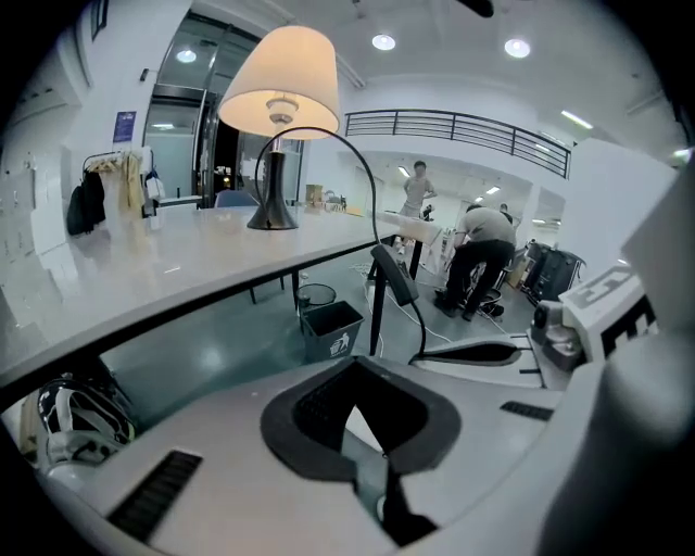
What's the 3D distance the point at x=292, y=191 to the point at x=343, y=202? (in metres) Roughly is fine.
1.4 m.

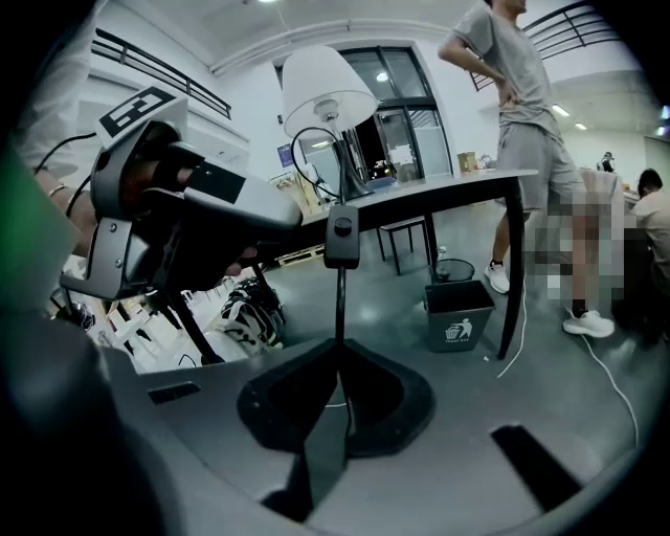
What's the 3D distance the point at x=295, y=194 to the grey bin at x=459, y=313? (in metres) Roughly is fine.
3.4 m.

